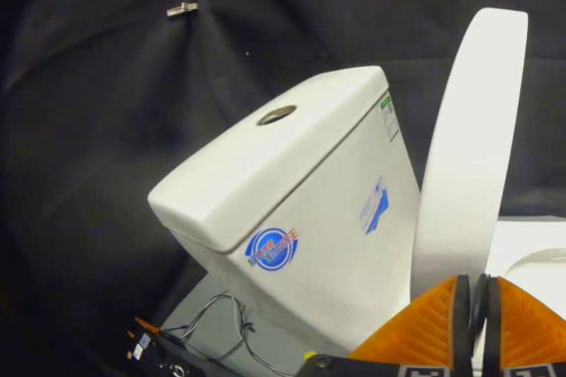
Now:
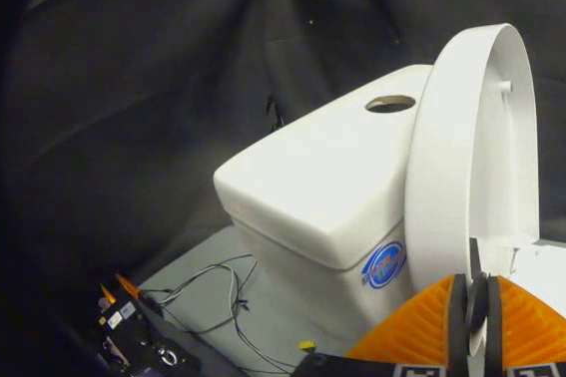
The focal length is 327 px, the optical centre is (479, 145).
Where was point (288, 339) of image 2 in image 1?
[294, 352]
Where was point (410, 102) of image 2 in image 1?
[293, 110]
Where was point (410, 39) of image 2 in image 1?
[336, 50]
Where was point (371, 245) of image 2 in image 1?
[252, 229]
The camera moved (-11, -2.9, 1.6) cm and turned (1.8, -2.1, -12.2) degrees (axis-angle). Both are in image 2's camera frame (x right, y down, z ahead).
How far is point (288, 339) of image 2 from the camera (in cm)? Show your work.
In image 1: (294, 352)
Lens distortion: too large to triangulate
Depth ≈ 61.8 cm
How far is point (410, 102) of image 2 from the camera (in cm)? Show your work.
In image 1: (293, 110)
Lens distortion: too large to triangulate
Depth ≈ 32.5 cm
